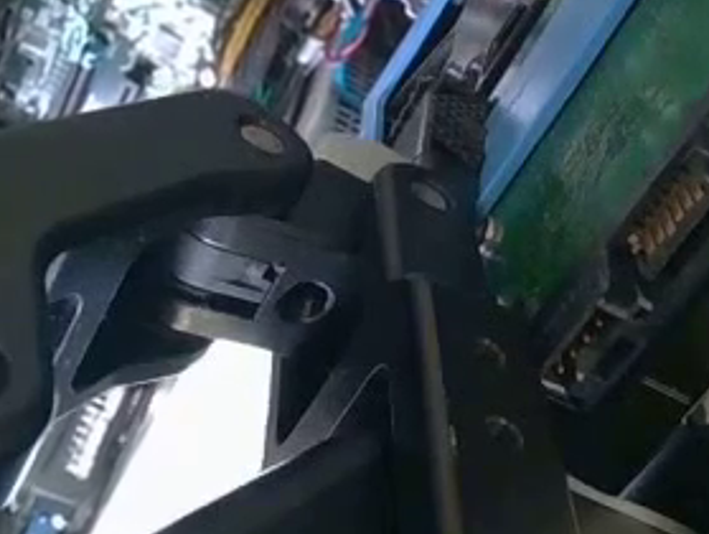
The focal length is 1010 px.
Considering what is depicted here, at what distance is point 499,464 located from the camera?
7.8 cm

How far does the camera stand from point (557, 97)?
0.414 ft

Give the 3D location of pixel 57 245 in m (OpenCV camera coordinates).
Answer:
(-0.023, -0.002, 0.083)

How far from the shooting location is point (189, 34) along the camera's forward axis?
1.373 feet

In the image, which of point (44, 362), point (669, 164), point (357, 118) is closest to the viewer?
point (44, 362)

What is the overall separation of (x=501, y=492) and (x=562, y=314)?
3.7 centimetres

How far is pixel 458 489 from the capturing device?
2.90 inches

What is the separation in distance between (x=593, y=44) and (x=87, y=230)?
67 millimetres

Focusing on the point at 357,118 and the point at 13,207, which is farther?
the point at 357,118

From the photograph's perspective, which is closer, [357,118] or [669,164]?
[669,164]

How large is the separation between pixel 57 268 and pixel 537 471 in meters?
0.046

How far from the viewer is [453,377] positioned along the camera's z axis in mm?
85

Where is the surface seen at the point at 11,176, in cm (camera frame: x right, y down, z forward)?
(-2.8, -0.8, 8.6)

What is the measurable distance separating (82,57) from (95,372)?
1.154 feet

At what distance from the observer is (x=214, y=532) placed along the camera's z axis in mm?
72

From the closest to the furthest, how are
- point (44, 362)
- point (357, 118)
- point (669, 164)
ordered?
point (44, 362)
point (669, 164)
point (357, 118)

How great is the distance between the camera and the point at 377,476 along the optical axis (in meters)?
0.082

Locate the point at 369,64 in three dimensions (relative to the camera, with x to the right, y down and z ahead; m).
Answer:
(0.005, -0.067, 0.331)

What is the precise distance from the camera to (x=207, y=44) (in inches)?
16.51

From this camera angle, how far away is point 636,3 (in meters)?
0.117

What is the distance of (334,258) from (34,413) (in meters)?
0.043

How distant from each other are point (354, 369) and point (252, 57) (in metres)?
0.266
